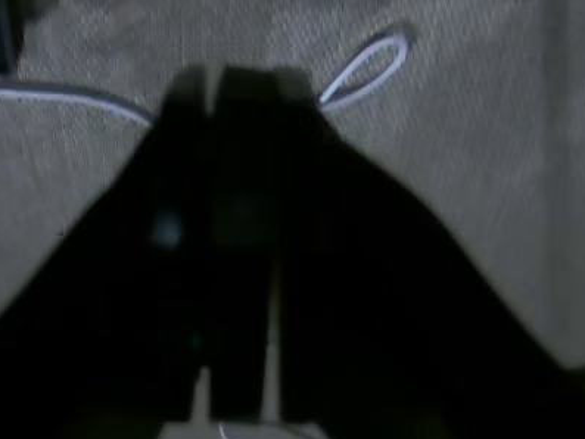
Of the two, pixel (102, 16) and pixel (523, 127), which is closest to the camera?

pixel (102, 16)

Range to pixel (348, 50)? Measure in inches.

28.9

Distance of pixel (298, 37) from the lens? Measure in inches.

28.2

distance from camera to pixel (582, 279)? Measure in inches.

39.8

How far do you reckon pixel (298, 37) is from pixel (501, 103)? Measure in inches.

8.7

What's the depth of pixel (103, 153) in this frame? Measure in inches.

30.9

Looking at this photo, what's the depth of pixel (501, 103)? Measure in inches.

31.4

